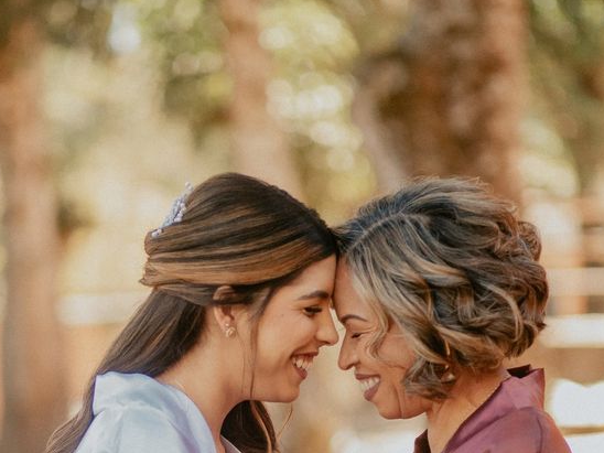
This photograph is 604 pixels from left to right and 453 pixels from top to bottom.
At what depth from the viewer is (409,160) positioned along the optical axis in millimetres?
6298

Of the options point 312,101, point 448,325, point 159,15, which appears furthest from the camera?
point 312,101

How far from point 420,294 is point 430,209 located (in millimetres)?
201

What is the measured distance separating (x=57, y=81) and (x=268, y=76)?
1755cm

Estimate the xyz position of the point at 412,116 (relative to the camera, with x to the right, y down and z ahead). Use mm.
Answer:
(556, -553, 6283)

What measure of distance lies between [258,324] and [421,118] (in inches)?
141

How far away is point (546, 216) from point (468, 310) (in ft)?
55.8

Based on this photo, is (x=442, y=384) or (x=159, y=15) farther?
(x=159, y=15)

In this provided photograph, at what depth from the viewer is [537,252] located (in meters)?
2.74

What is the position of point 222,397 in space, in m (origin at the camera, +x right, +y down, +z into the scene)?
(-0.19, 0.40, 2.90)

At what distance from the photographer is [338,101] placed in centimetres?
1584

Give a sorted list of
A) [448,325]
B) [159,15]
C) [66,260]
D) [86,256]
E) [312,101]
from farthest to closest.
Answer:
[86,256] → [66,260] → [312,101] → [159,15] → [448,325]

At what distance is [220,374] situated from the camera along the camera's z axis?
9.47 feet

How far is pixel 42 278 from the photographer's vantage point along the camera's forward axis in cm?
1358

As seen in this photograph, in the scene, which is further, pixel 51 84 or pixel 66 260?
pixel 51 84

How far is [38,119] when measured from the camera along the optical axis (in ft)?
43.0

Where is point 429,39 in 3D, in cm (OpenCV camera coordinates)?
(64, -95, 632)

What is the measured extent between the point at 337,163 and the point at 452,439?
14.0 meters

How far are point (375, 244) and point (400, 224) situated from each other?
7 centimetres

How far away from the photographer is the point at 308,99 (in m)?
15.8

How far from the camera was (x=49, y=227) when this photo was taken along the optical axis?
536 inches

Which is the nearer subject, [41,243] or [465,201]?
[465,201]

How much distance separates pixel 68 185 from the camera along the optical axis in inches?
920
